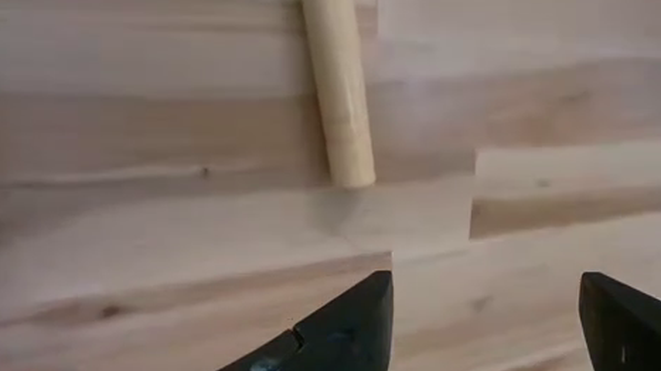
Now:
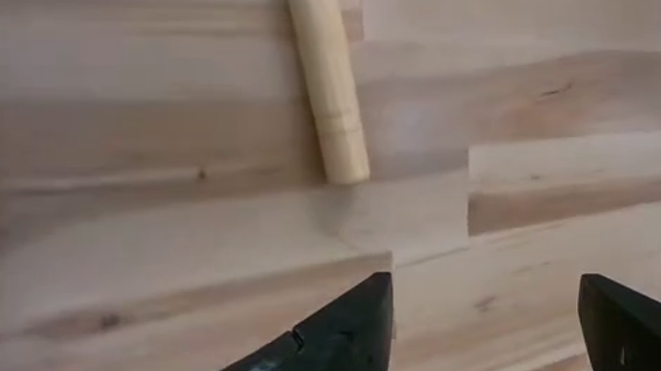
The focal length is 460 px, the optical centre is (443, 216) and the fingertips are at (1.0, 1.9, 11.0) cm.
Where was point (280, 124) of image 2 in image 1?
[287, 123]
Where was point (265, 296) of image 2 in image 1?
[265, 290]
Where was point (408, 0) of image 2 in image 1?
out of view
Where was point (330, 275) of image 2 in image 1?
[330, 272]
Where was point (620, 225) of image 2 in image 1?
[622, 232]
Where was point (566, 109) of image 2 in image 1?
[580, 116]
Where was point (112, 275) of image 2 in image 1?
[113, 267]
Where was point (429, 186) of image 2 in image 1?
[434, 189]
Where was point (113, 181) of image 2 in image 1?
[116, 177]
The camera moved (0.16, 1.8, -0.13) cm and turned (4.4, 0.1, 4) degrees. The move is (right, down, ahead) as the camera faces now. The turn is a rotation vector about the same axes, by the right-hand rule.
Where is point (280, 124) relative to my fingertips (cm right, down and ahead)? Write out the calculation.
Same point in image 1: (287, 123)
Lens distortion: small
Without the rotation = (287, 123) rotated by (-4.4, -0.1, -4) degrees = (283, 170)
Shift in y = 170 - 124 = 46 px
Pixels from centre = 170 - 216 = -46 px
Depth = (focal length * move down - pixels from centre * move ahead) / shift = (460 * 1.8 - (-46) * (-0.13)) / 46 = (828 - 5.98) / 46 = 822.02 / 46 = 17.9 cm
Right of the camera = (x - centre x) * depth / focal length = (280 - 443) * 17.9 / 460 = -6.3 cm
Down from the camera = (y - centre y) * depth / focal length = (124 - 216) * 17.9 / 460 = -3.6 cm
Offset = (right, down, depth) - fingertips = (-6.3, -3.6, 17.9) - (1.0, 1.9, 11.0) = (-7.3, -5.5, 6.9) cm
Is that point where the fingertips would close? no
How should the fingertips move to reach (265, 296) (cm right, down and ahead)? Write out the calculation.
Same point in image 1: (265, 290)
Lens distortion: small
Without the rotation = (265, 290) rotated by (-4.4, -0.1, -4) degrees = (268, 339)
Shift in y = 339 - 296 = 43 px
Pixels from centre = 339 - 216 = 123 px
Depth = (focal length * move down - pixels from centre * move ahead) / shift = (460 * 1.8 - 123 * (-0.13)) / 43 = (828 - (-15.99)) / 43 = 843.99 / 43 = 19.6 cm
Right of the camera = (x - centre x) * depth / focal length = (265 - 443) * 19.6 / 460 = -7.6 cm
Down from the camera = (y - centre y) * depth / focal length = (296 - 216) * 19.6 / 460 = 3.4 cm
Offset = (right, down, depth) - fingertips = (-7.6, 3.4, 19.6) - (1.0, 1.9, 11.0) = (-8.6, 1.5, 8.6) cm
Is that point where the fingertips would close? no
